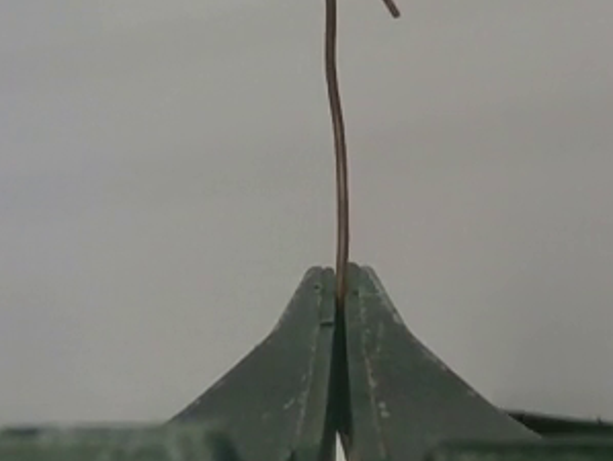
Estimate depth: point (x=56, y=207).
105.5 cm
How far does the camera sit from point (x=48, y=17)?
94.3 cm
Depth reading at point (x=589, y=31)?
78.6 cm
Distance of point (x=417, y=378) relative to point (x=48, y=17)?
94.5 cm
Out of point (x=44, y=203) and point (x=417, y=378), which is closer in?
point (x=417, y=378)
